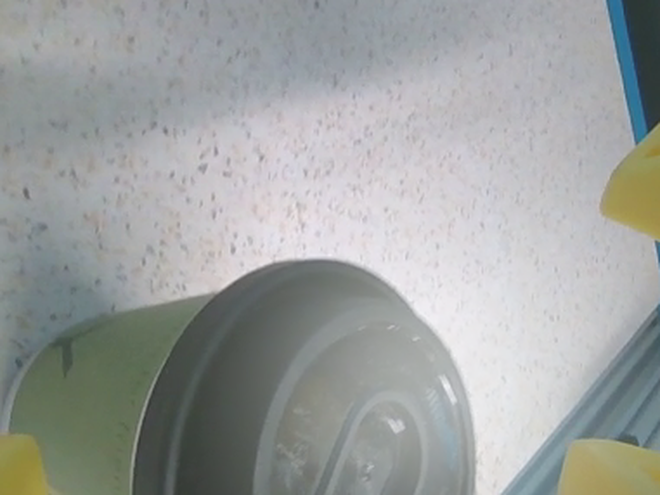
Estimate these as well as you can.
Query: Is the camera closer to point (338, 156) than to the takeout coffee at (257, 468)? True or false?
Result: False.
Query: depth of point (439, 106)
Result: 15.3 in.
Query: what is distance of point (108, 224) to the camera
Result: 9.0 in.
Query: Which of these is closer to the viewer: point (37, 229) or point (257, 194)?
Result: Point (37, 229).
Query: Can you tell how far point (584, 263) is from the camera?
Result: 20.3 in.
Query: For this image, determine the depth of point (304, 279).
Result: 5.7 in.
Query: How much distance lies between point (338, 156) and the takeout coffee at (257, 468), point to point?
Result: 8.7 in.
